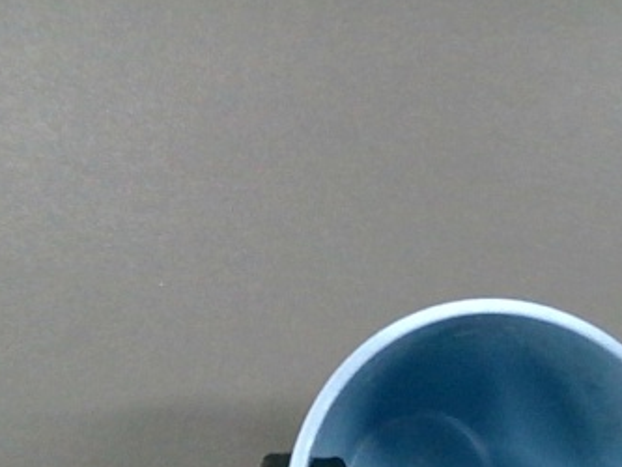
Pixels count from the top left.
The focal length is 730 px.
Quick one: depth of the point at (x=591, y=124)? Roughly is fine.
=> The point at (x=591, y=124) lies at roughly 301 millimetres from the camera.
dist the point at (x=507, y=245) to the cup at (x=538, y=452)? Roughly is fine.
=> The 3D distance between the point at (x=507, y=245) and the cup at (x=538, y=452) comes to 120 millimetres.
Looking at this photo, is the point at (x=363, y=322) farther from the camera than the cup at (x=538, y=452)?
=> Yes
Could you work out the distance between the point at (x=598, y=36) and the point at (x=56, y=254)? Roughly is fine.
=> The distance from the point at (x=598, y=36) to the point at (x=56, y=254) is 241 millimetres.
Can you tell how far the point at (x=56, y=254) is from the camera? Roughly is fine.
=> The camera sees the point at (x=56, y=254) at a depth of 292 millimetres.
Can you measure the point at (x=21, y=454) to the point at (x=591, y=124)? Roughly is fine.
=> A string stretched from the point at (x=21, y=454) to the point at (x=591, y=124) would measure 268 millimetres.
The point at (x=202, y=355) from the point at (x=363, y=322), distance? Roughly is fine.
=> The distance separating the point at (x=202, y=355) and the point at (x=363, y=322) is roughly 66 millimetres.
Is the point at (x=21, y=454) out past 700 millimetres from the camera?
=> No
